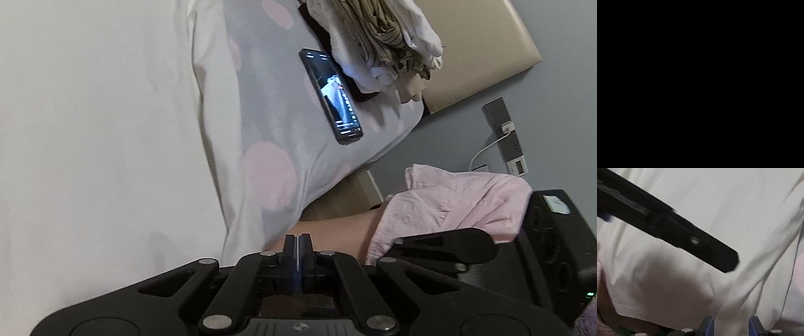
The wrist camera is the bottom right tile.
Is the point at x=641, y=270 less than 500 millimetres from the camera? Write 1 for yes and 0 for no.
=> 1
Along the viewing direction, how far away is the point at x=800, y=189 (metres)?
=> The point at x=800, y=189 sits about 0.266 metres away.
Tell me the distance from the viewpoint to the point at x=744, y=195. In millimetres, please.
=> 290 millimetres, roughly.
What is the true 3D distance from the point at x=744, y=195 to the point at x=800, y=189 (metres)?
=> I get 0.082 metres.
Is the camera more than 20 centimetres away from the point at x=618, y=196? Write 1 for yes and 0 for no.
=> 0
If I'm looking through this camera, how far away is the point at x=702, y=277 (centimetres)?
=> Its depth is about 24.8 centimetres.
